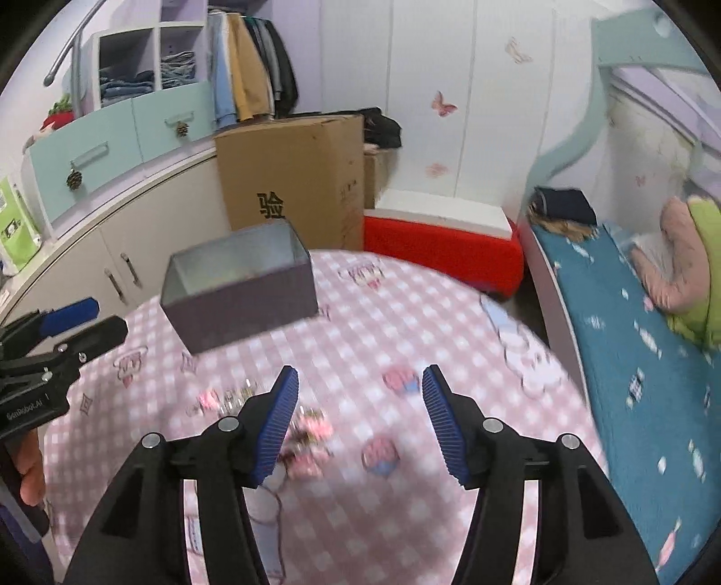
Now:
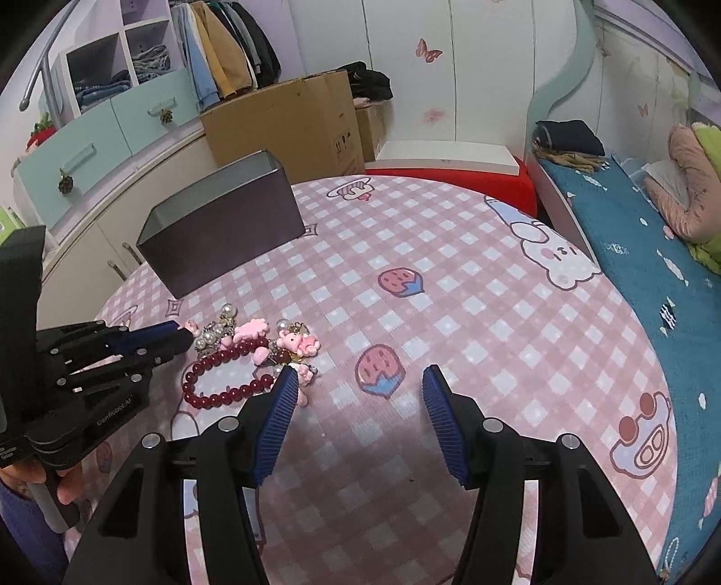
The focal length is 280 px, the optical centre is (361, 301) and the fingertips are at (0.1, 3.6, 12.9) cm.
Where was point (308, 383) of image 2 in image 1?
[324, 462]
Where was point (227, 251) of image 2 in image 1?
[246, 321]
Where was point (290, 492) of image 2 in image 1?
[307, 541]
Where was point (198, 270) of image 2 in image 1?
[215, 332]
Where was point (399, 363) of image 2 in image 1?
[396, 451]
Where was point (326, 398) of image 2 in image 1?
[337, 474]
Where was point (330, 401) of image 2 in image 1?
[341, 477]
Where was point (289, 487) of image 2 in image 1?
[306, 536]
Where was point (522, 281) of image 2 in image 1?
[500, 387]
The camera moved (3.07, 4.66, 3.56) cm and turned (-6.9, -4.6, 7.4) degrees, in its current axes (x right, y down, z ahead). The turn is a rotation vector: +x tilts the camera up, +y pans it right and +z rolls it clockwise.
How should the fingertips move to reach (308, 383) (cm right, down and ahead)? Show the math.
Same point in image 1: (324, 462)
Lens distortion: noticeable, but triangulation still works here
With the camera's turn undone = (324, 462) rotated by (6.9, 4.6, -7.4) degrees = (366, 421)
Shift in x = 366 - 308 = 58 px
Pixels from centre = 366 - 361 = 5 px
Depth = (focal length * move right - pixels from centre * move ahead) / shift = (280 * 3.07 - 5 * 3.56) / 58 = (859.6 - 17.8) / 58 = 841.8 / 58 = 14.5 cm
Right of the camera ≈ -2.9 cm
Down from the camera ≈ 4.5 cm
Offset = (right, down, depth) - fingertips = (-2.9, 4.5, 14.5) - (0.1, 3.6, 12.9) = (-3.0, 0.9, 1.6) cm
Between the fingers? maybe
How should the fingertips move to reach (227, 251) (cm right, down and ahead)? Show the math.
Same point in image 1: (246, 321)
Lens distortion: too large to triangulate
Depth by eye ≈ 22.0 cm
Right of the camera ≈ -11.6 cm
Down from the camera ≈ -4.4 cm
Offset = (right, down, depth) - fingertips = (-11.6, -4.4, 22.0) - (0.1, 3.6, 12.9) = (-11.7, -8.0, 9.1) cm
Between the fingers? no
